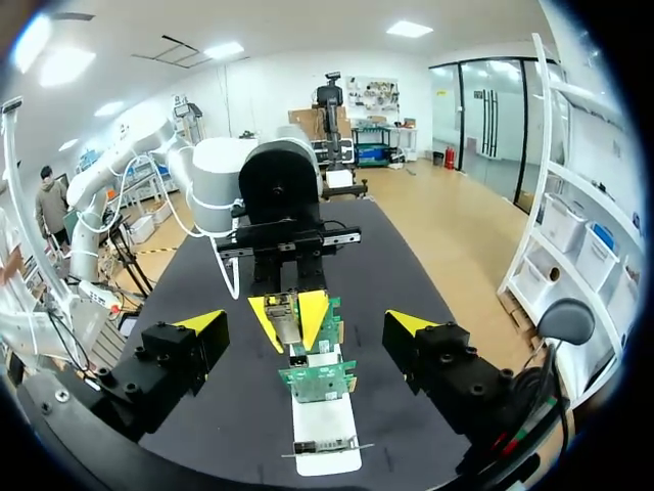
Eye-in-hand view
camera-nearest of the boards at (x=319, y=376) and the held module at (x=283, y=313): the held module
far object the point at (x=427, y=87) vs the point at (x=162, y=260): the point at (x=427, y=87)
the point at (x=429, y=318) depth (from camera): 0.3 m
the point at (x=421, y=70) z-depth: 3.0 m
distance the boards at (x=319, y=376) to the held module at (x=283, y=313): 0.1 m
